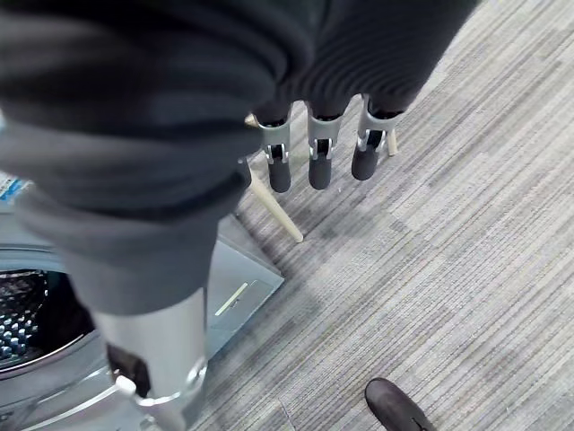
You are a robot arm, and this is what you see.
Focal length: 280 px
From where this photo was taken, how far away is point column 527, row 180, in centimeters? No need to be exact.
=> 63
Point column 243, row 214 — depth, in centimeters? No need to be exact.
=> 90
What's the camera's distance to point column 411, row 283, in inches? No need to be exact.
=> 25
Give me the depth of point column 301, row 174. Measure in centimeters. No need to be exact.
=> 87
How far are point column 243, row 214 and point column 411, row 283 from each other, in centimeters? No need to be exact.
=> 51
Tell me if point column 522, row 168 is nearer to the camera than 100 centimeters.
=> yes
